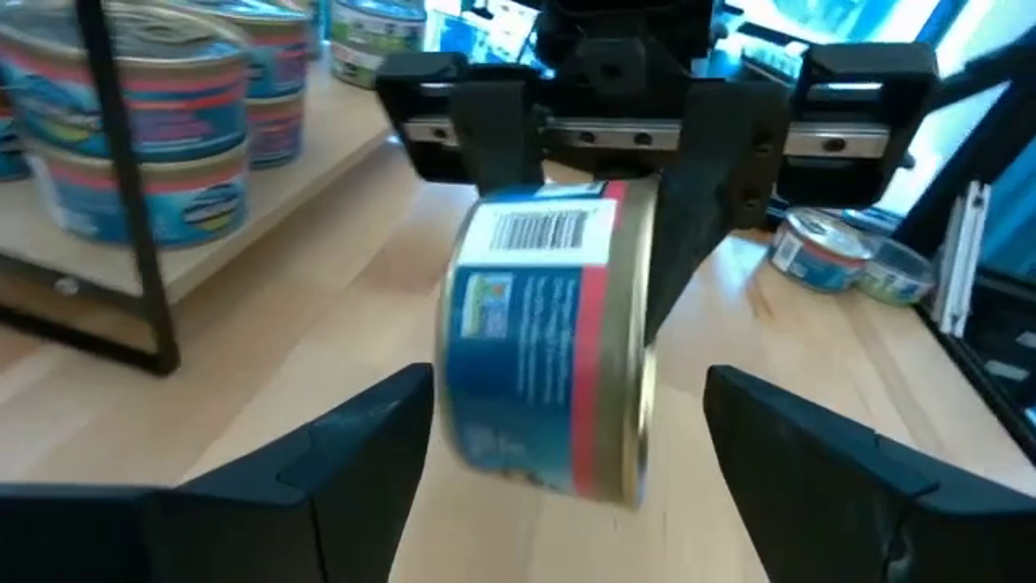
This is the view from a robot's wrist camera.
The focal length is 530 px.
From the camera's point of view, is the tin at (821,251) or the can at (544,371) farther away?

tin

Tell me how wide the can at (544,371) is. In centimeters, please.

4.2

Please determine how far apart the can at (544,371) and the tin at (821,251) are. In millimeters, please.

445

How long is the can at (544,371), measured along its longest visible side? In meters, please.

0.067

